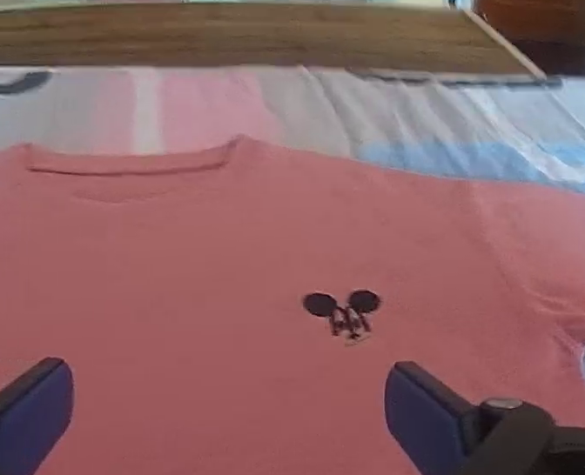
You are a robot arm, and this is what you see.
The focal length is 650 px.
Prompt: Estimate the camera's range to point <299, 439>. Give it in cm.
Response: From where the picture was taken, point <299, 439> is about 29.6cm away.

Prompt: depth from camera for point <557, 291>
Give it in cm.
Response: Point <557, 291> appears at a camera distance of 39.5cm.

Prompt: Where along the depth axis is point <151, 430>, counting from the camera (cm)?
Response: In camera coordinates, point <151, 430> has a depth of 29.2cm.

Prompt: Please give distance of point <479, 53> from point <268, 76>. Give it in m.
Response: A string stretched from point <479, 53> to point <268, 76> would measure 1.335m.

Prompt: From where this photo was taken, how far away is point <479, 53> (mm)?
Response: The distance from the camera to point <479, 53> is 1777mm.

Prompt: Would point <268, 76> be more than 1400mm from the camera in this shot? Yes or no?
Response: no

